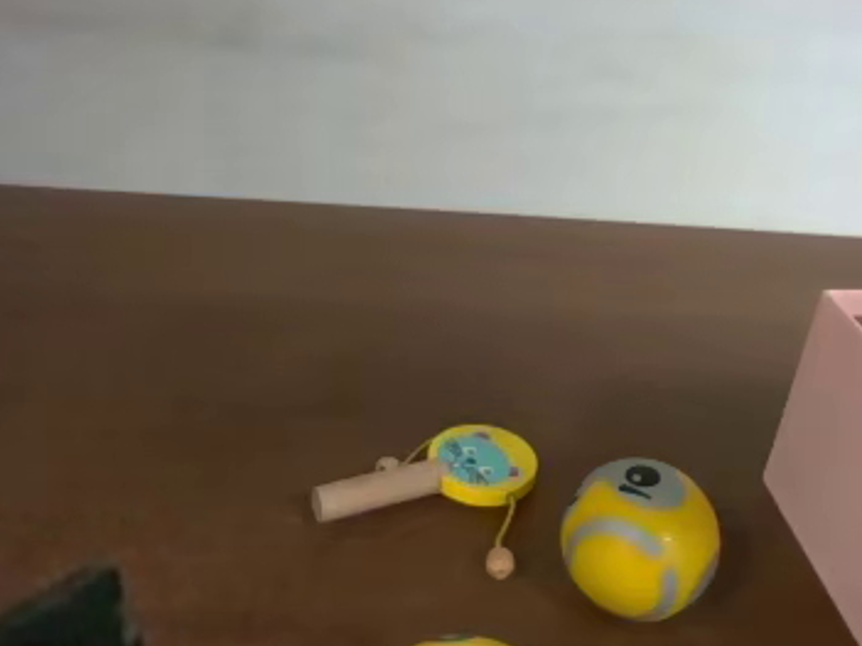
(1) Suppose the lettered ball at column 642, row 529 got nudged directly away from the wooden stick at column 379, row 490. Would it move to the right or left in the image?
Solution: right
(2) If someone pokes the right side of the lettered ball at column 642, row 529 from the camera's perspective, does it slide closer or farther with respect to the wooden stick at column 379, row 490?
Solution: closer
